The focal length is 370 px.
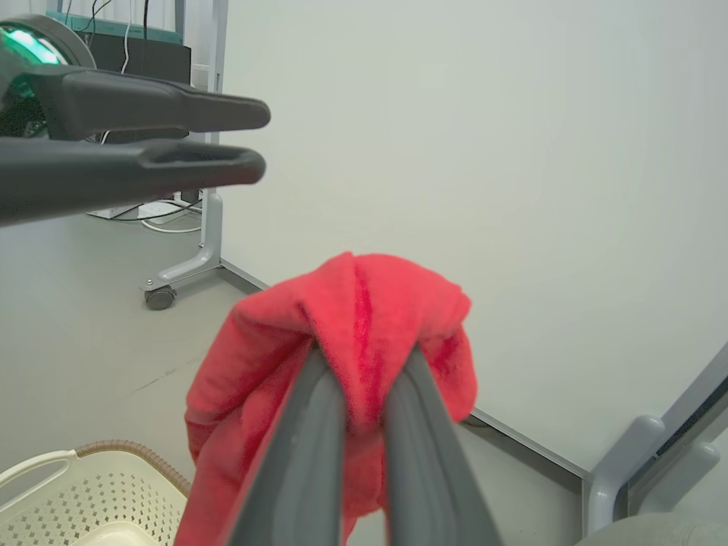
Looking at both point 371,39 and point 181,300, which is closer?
point 371,39

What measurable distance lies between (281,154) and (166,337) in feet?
1.507

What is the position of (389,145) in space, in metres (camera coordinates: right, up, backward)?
(0.042, 0.216, -0.628)

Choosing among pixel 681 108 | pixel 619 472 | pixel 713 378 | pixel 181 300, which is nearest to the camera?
pixel 681 108

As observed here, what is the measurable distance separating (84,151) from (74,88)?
0.048 meters

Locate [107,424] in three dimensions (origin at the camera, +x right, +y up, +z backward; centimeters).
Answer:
(-42.2, -24.9, -60.0)

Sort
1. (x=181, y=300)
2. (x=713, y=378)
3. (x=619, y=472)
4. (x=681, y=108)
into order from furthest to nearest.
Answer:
(x=181, y=300)
(x=619, y=472)
(x=713, y=378)
(x=681, y=108)

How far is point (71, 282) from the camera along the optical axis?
2.849 feet

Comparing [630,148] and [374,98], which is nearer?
[630,148]

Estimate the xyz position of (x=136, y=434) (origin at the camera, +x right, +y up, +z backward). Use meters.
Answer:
(-0.371, -0.263, -0.597)

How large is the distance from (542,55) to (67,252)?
1154mm

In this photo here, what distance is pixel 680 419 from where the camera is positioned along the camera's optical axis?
535mm

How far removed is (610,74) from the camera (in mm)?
445

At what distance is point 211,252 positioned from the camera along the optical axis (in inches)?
36.98

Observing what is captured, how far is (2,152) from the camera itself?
0.275 ft

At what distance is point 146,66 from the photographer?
1651 millimetres

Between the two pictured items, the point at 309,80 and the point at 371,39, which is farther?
the point at 309,80

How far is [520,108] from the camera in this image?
1.670ft

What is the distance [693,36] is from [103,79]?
57.4cm

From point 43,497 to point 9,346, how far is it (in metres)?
0.442

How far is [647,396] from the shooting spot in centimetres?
54.6

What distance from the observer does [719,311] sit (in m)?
0.466
